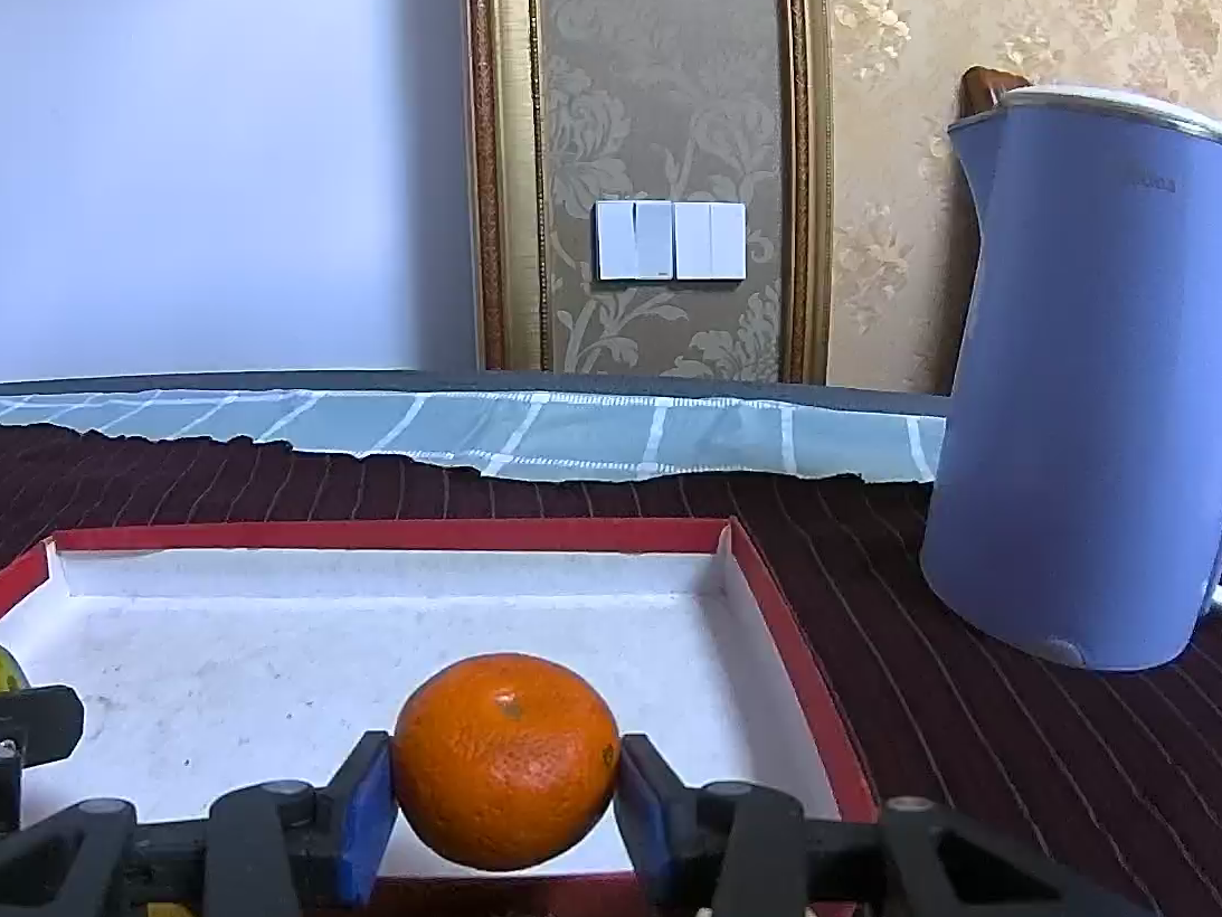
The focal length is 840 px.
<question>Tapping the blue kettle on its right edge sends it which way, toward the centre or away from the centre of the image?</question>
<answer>Toward the centre.</answer>
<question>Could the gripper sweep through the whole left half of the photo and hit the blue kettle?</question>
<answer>No.</answer>
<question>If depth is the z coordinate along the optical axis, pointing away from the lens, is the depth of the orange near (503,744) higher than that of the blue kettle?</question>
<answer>No.</answer>
